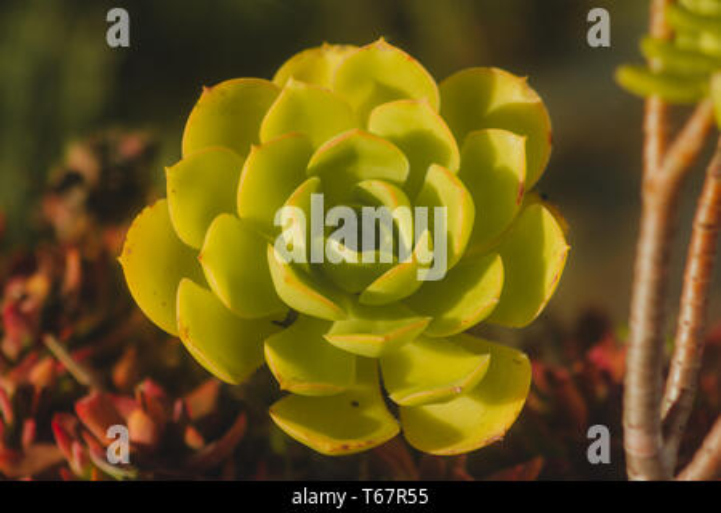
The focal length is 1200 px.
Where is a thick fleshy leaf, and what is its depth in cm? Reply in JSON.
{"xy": [157, 265], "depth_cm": 32.4}
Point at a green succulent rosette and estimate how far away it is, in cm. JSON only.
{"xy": [345, 300], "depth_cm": 33.6}
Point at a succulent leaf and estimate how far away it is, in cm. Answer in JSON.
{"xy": [473, 406], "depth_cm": 32.5}
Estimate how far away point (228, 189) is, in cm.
33.4
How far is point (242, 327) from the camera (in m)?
0.330
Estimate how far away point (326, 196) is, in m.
0.343
